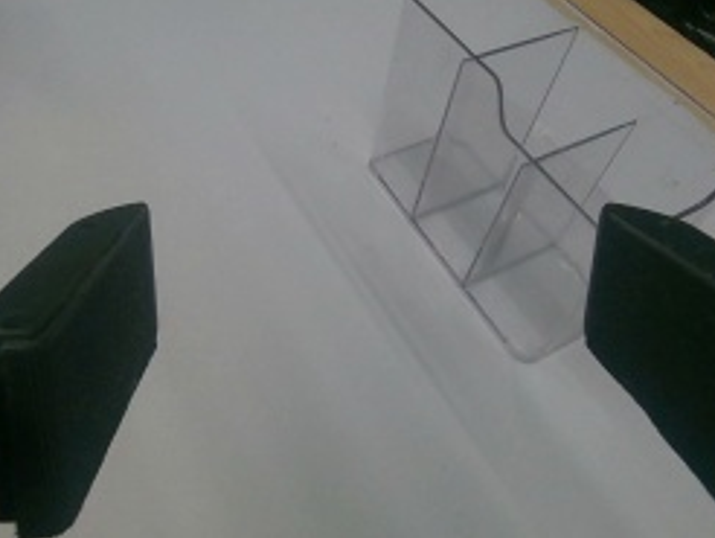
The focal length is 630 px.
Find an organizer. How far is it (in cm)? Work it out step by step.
Position in the image: (539, 129)
Edges: (420, 232), (616, 42)
Size in the image = √((616 − 420)² + (232 − 42)²) = 273 px
Real size ≈ 11.4 cm
Distance = focal length × real size / size in the image = 630 × 11.4 / 273 = 26.3 cm
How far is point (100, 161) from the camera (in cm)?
31.3
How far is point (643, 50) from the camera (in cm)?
46.2
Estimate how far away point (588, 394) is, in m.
0.259
